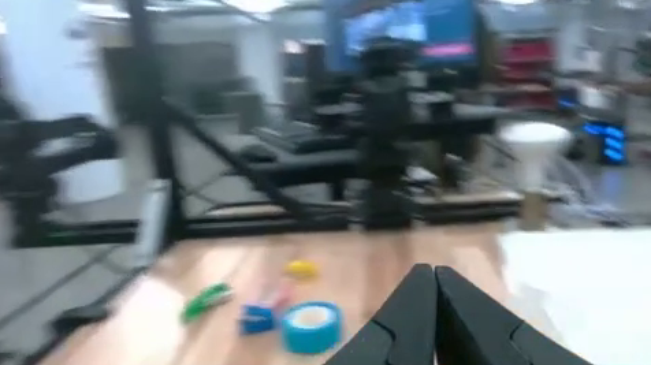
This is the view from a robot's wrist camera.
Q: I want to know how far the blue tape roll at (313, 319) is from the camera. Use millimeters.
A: 475mm or so.
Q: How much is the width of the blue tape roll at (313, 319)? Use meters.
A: 0.058m wide.
